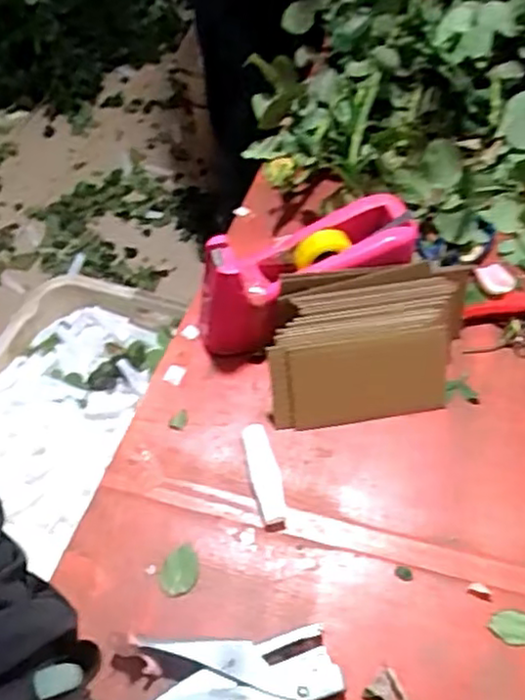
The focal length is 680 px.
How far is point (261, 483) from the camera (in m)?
0.56
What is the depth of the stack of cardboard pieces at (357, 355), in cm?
60.6
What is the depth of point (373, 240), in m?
0.61
